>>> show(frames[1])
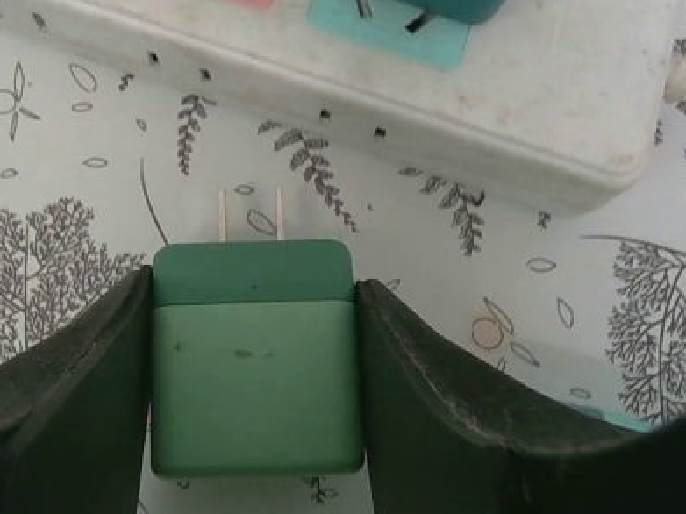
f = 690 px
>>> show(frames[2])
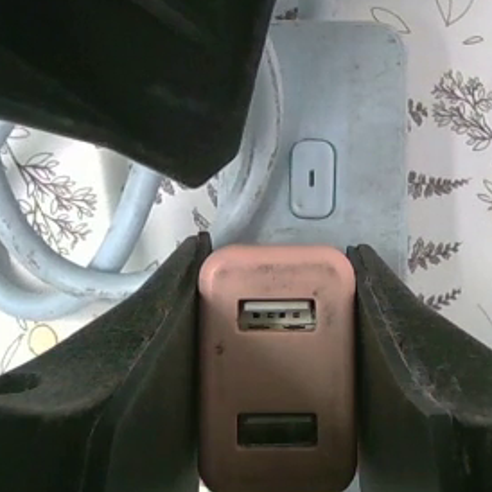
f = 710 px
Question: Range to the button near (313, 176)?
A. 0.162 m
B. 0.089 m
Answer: A

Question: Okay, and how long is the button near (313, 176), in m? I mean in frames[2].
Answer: 0.018 m

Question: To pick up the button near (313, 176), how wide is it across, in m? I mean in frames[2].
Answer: 0.010 m

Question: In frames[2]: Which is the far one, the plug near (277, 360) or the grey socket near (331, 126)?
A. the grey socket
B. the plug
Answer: A

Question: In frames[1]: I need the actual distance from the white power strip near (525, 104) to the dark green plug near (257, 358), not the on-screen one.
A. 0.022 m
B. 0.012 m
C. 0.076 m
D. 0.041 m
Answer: C

